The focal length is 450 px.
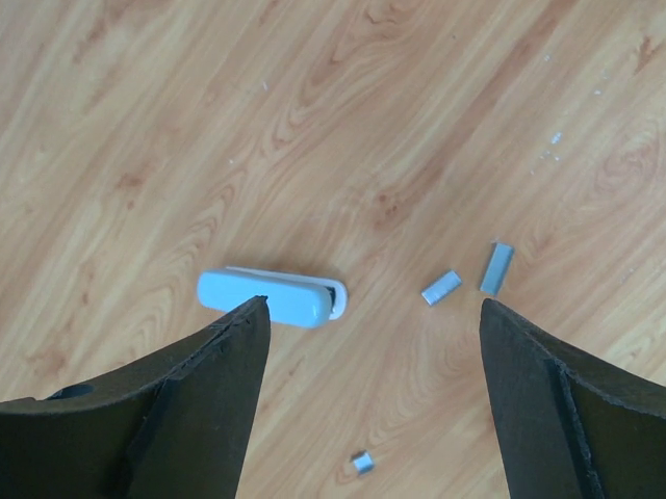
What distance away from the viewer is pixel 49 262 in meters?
0.43

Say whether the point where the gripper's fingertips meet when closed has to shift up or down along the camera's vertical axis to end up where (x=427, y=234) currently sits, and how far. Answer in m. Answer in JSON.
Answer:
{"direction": "up", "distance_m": 0.030}

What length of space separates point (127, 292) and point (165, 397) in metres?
0.36

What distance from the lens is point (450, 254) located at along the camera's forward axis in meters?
0.31

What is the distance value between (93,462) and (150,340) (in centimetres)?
36.7

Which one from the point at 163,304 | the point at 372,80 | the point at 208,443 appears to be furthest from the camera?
the point at 163,304

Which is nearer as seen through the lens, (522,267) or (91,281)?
(522,267)

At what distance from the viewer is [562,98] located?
0.937 feet

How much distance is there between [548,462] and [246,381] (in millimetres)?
76

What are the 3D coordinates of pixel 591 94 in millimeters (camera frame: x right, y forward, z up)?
(170, 280, 103)

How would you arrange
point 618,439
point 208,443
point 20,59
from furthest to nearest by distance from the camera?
point 20,59 > point 208,443 > point 618,439

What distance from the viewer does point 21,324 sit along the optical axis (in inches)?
17.60

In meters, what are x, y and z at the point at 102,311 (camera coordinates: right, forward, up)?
(-0.202, 0.415, -0.055)

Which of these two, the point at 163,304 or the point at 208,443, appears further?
the point at 163,304

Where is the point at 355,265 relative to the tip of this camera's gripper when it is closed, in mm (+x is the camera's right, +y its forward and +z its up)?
(4, 189, 7)

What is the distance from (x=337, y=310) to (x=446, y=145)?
0.14 m

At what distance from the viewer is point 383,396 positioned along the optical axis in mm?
334

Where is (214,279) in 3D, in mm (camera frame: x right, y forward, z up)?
(-83, 331, -21)

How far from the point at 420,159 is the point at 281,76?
127 mm

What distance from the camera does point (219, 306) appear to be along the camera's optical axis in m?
0.33

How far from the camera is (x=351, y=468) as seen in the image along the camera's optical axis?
1.130 ft

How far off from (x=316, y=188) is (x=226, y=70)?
0.12m

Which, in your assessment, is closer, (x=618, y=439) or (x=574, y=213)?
(x=618, y=439)

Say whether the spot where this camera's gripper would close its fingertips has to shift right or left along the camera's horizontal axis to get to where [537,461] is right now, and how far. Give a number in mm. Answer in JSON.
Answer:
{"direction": "right", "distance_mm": 30}

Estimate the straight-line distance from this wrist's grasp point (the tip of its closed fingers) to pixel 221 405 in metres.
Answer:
0.06

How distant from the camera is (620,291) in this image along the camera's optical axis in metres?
0.28

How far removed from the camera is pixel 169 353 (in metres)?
0.10
